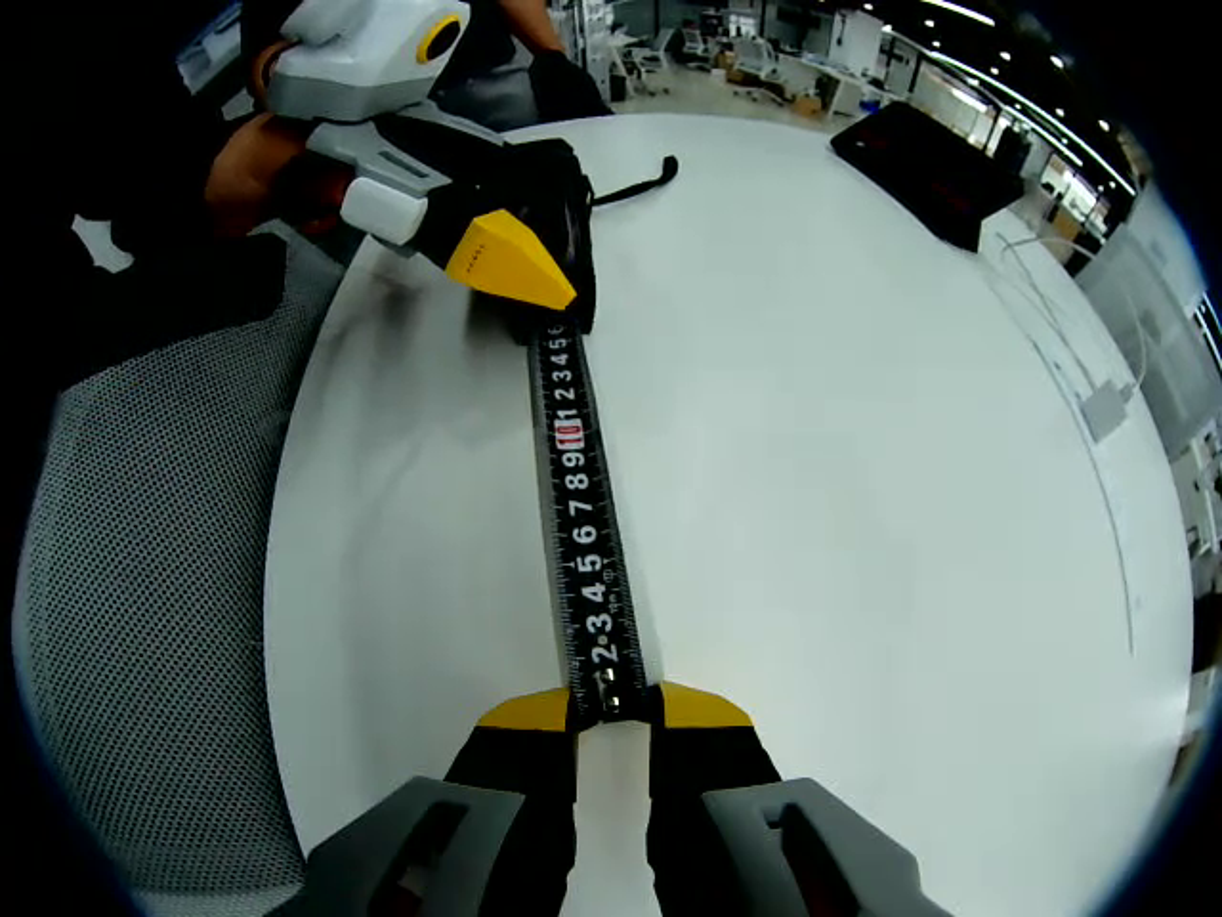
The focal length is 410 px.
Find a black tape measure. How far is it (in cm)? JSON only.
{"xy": [592, 597], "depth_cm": 11.9}
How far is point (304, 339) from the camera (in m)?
0.221
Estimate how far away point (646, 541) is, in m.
0.149
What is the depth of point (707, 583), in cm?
14.0
